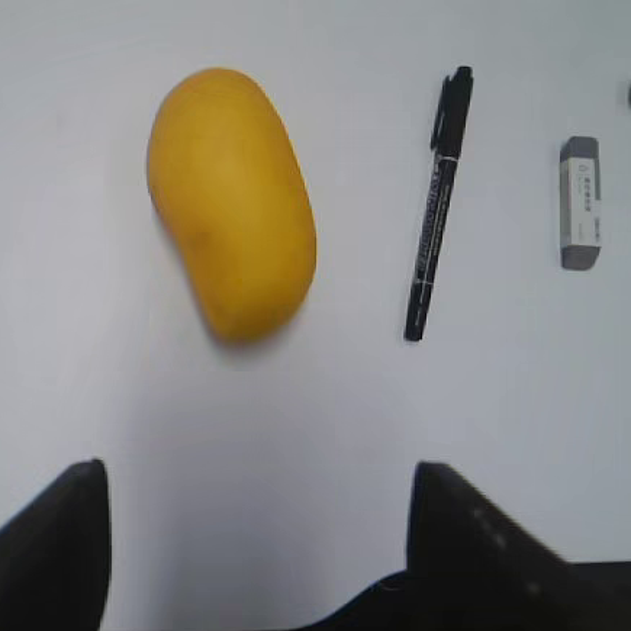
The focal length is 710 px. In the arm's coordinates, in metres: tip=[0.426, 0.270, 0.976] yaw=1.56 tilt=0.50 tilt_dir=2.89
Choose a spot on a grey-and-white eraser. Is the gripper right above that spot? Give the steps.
Grey-and-white eraser: at (579, 167)
Spot straight below the gripper: (192, 450)
Gap right in the picture ≈ 0.189 m
Gap up in the picture ≈ 0.138 m
Picture right, in the arm's axes = (cos(yaw), sin(yaw)) = (cos(1.56), sin(1.56)) = (0.011, 1.000)
Picture up, in the arm's axes = (-sin(yaw), cos(yaw)) = (-1.000, 0.011)
Move = gap right * picture right + gap up * picture up = 0.189 * (0.011, 1.000) + 0.138 * (-1.000, 0.011) = (-0.136, 0.191) m
Goal = tip + move = (0.426, 0.270) + (-0.136, 0.191) = (0.290, 0.461) m
Distance to move = sqrt((-0.136)^2 + 0.191^2) = 0.234 m
Lined up (within 0.02 m)? 0.234 >= 0.02, so no
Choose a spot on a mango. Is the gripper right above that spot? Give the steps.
Mango: at (228, 189)
Spot straight below the gripper: (192, 450)
Gap right in the picture ≈ 0.010 m
Gap up in the picture ≈ 0.106 m
Picture right, in the arm's axes = (cos(yaw), sin(yaw)) = (cos(1.56), sin(1.56)) = (0.011, 1.000)
Picture up, in the arm's axes = (-sin(yaw), cos(yaw)) = (-1.000, 0.011)
Move = gap right * picture right + gap up * picture up = 0.010 * (0.011, 1.000) + 0.106 * (-1.000, 0.011) = (-0.106, 0.011) m
Goal = tip + move = (0.426, 0.270) + (-0.106, 0.011) = (0.320, 0.281) m
Distance to move = sqrt((-0.106)^2 + 0.011^2) = 0.107 m
Lined up (within 0.02 m)? 0.107 >= 0.02, so no
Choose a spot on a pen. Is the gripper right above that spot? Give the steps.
Pen: at (456, 90)
Spot straight below the gripper: (192, 450)
Gap right in the picture ≈ 0.127 m
Gap up in the picture ≈ 0.175 m
Picture right, in the arm's axes = (cos(yaw), sin(yaw)) = (cos(1.56), sin(1.56)) = (0.011, 1.000)
Picture up, in the arm's axes = (-sin(yaw), cos(yaw)) = (-1.000, 0.011)
Move = gap right * picture right + gap up * picture up = 0.127 * (0.011, 1.000) + 0.175 * (-1.000, 0.011) = (-0.174, 0.129) m
Goal = tip + move = (0.426, 0.270) + (-0.174, 0.129) = (0.252, 0.399) m
Distance to move = sqrt((-0.174)^2 + 0.129^2) = 0.217 m
Lined up (within 0.02 m)? 0.217 >= 0.02, so no
